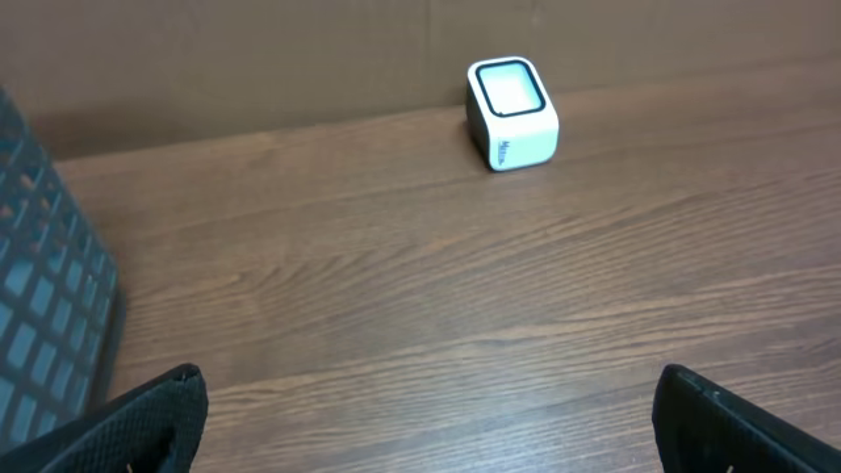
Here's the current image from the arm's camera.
how far ahead of the gripper tips is the grey plastic basket seen at column 62, row 314 along its axis
Reply in plain English.
0.170 m.
Does the end effector have to travel left to line up with the grey plastic basket seen at column 62, row 314? True or false?
True.
